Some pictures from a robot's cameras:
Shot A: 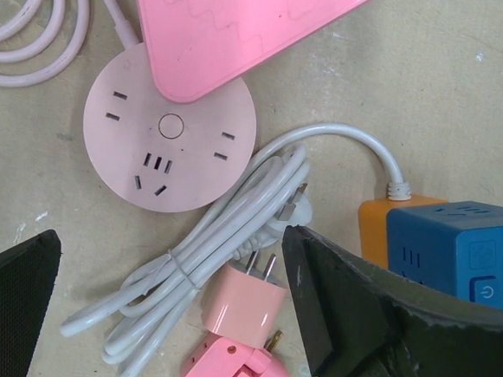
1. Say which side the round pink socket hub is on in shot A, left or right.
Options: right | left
left
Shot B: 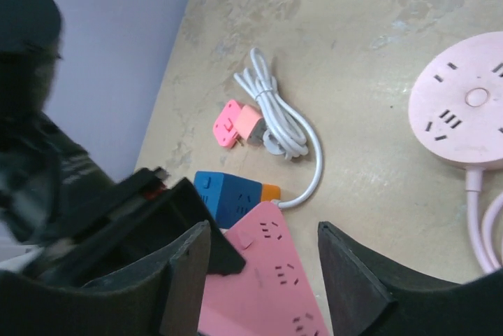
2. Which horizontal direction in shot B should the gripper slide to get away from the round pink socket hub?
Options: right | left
left
